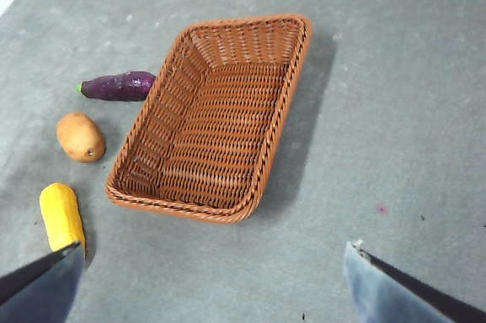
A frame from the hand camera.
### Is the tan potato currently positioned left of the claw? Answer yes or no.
yes

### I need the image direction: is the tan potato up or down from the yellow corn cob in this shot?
up

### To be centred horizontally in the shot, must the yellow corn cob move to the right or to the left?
right

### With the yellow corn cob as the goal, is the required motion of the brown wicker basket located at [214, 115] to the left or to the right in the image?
left

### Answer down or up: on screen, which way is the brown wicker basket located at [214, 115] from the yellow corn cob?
up

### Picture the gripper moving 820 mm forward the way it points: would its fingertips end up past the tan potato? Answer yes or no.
yes

